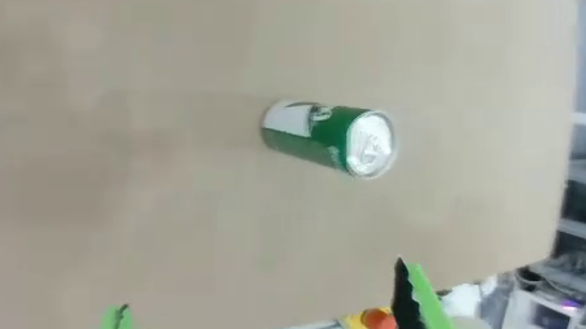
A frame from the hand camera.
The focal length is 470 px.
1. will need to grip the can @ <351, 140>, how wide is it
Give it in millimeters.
46 mm.
